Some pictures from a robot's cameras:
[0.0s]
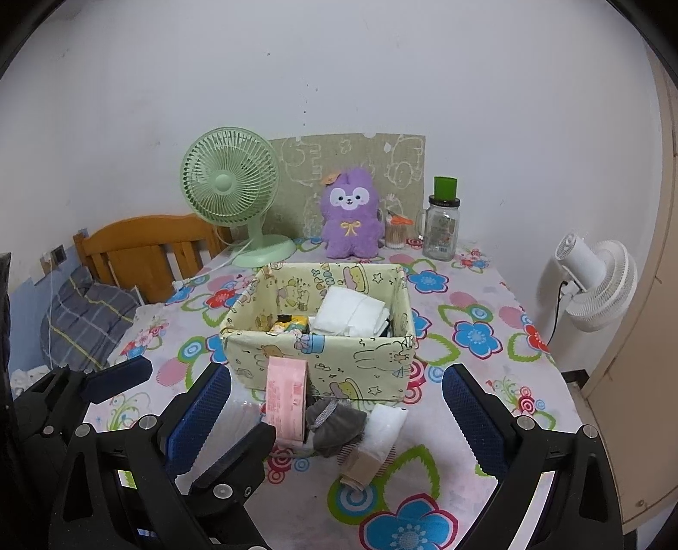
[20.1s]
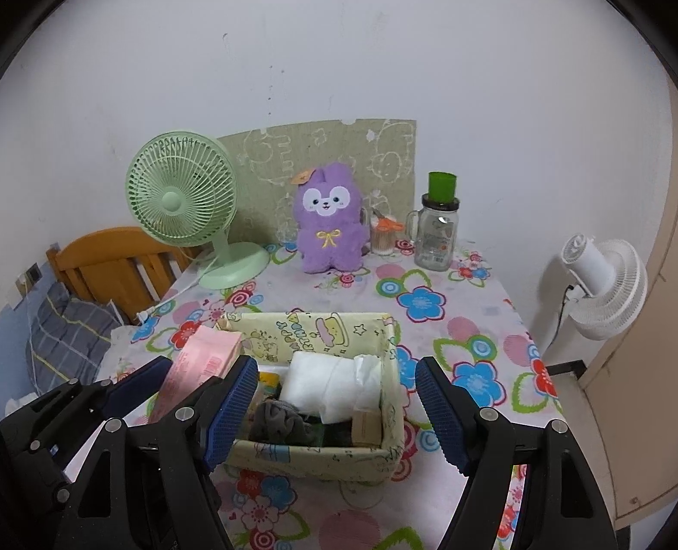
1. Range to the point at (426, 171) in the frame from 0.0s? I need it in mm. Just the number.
615
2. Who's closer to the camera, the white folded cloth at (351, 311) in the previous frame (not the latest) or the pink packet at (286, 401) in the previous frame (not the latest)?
pink packet
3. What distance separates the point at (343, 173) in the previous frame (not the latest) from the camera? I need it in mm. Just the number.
627
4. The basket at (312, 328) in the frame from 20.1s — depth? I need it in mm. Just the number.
283
